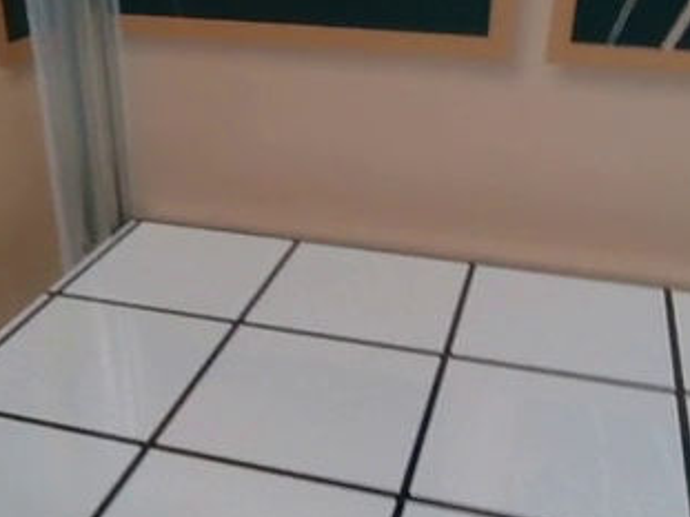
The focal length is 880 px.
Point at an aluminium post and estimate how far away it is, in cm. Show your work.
Position in the image: (61, 5)
Edge pixels: (30, 25), (116, 14)
Size in the image = sqrt((116 - 30)^2 + (25 - 14)^2) = 87 px
Real size ≈ 5.1 cm
Distance = focal length * real size / size in the image = 880 * 5.1 / 87 = 51.6 cm
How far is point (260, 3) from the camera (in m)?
0.486
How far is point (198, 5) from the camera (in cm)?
49.7
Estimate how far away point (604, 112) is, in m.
0.457
